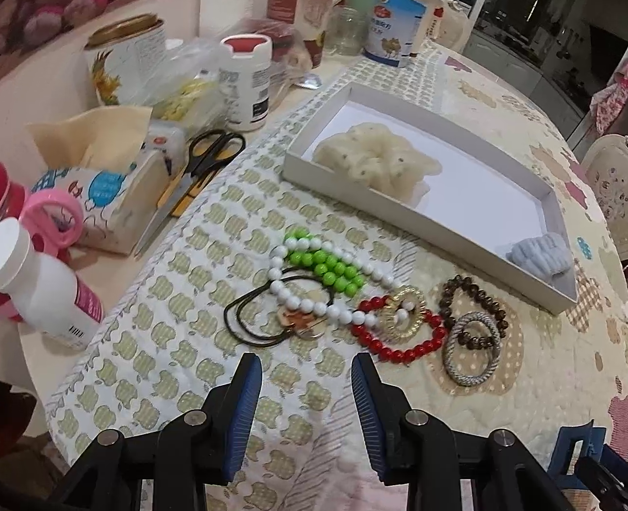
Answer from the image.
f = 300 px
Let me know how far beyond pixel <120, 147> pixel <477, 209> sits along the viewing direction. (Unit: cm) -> approximately 11.2 cm
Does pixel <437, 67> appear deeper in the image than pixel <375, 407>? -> yes
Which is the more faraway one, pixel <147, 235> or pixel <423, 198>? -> pixel <423, 198>
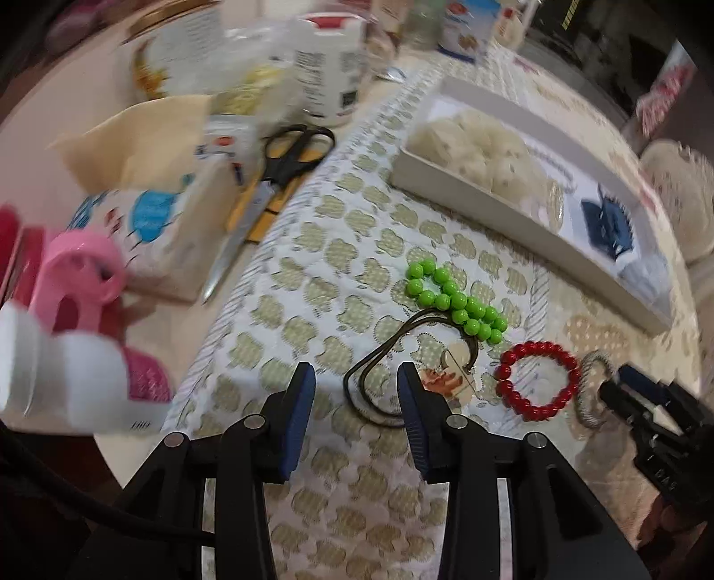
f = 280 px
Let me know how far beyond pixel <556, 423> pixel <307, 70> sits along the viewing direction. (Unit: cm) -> approximately 2.8 cm
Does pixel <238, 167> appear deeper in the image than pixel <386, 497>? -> yes
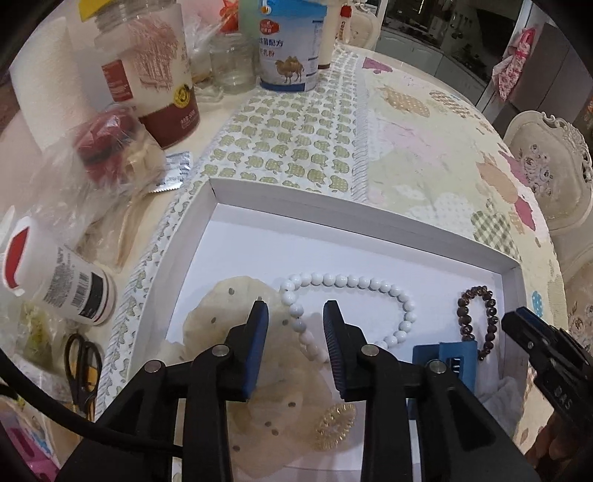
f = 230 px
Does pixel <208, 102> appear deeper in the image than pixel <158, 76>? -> yes
